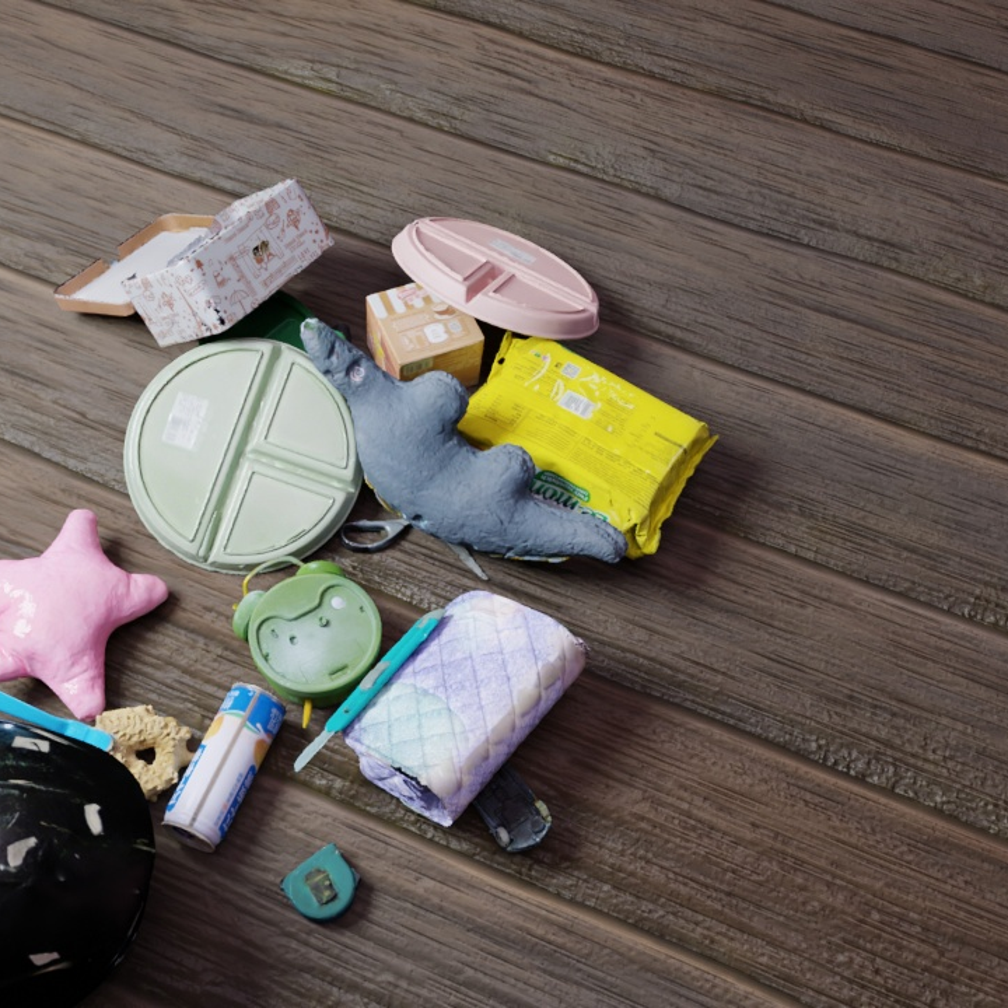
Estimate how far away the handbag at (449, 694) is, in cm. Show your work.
Edge pixels: (537, 611), (388, 792)
Physical size ≈ 20.0 cm
Apparent size = √((537 - 388)² + (792 - 611)²) = 234 px
Focal length ≈ 1280 px
Distance from the camera = focal length × physical size / apparent size = 1280 × 20.0 / 234 = 109.4 cm
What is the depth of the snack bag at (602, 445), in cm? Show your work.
Edge pixels: (477, 387), (678, 498)
Physical size ≈ 22.1 cm
Apparent size = √((678 - 477)² + (498 - 387)²) = 230 px
Distance from the camera = focal length × physical size / apparent size = 1280 × 22.1 / 230 = 123.0 cm
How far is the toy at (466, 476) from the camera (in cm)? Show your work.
Edge pixels: (307, 318), (563, 557)
Physical size ≈ 32.2 cm
Apparent size = √((563 - 307)² + (557 - 318)²) = 350 px
Distance from the camera = focal length × physical size / apparent size = 1280 × 32.2 / 350 = 117.8 cm
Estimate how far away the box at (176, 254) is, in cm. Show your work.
Edge pixels: (97, 314), (297, 181)
Physical size ≈ 24.4 cm
Apparent size = √((297 - 97)² + (314 - 181)²) = 240 px
Distance from the camera = focal length × physical size / apparent size = 1280 × 24.4 / 240 = 130.1 cm
